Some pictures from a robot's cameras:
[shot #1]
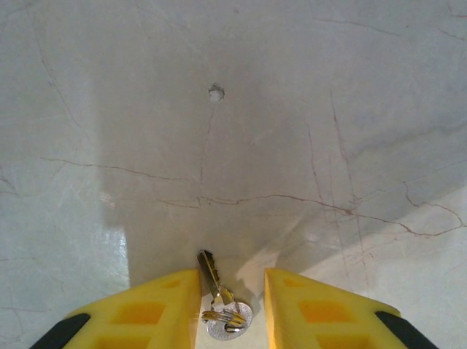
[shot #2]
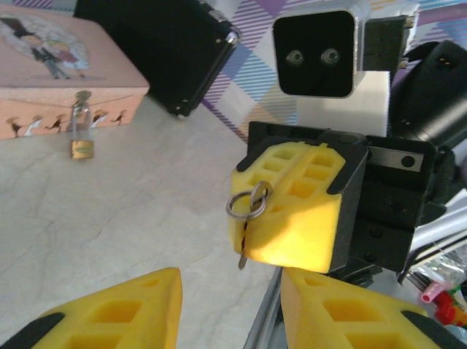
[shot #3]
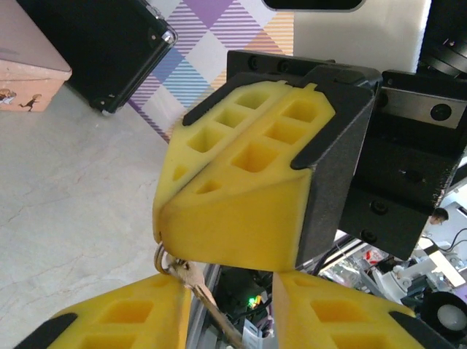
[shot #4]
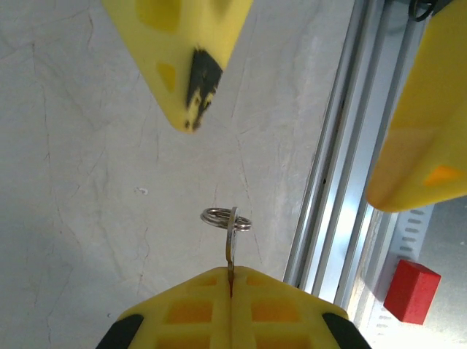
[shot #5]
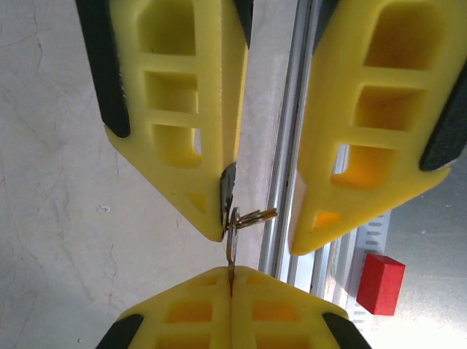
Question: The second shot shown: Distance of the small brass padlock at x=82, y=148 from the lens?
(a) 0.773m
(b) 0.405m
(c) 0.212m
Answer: (b)

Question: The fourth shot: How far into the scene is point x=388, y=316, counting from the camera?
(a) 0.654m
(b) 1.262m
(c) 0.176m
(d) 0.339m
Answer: (d)

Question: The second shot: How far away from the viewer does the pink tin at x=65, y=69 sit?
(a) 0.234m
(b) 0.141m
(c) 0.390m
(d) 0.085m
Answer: (c)

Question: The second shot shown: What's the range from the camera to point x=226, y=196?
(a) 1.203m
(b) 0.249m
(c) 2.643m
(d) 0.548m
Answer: (d)

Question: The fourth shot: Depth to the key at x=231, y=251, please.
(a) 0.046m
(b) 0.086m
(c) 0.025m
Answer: (b)

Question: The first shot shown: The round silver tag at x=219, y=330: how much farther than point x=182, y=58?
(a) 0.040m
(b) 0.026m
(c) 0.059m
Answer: (b)

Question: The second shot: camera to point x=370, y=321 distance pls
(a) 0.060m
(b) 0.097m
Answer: (a)

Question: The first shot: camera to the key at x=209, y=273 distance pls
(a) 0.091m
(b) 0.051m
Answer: (a)

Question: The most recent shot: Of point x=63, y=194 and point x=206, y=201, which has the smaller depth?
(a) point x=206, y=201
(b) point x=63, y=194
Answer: (a)

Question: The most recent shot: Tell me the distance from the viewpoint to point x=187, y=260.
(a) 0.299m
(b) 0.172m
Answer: (a)

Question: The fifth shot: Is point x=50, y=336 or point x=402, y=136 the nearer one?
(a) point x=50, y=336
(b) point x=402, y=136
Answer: (b)

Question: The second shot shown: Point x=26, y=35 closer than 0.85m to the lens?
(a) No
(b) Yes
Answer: (b)

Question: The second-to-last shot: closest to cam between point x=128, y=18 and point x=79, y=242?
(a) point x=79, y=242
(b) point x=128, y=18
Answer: (b)

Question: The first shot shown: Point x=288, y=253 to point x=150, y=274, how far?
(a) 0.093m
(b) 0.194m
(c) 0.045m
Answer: (c)

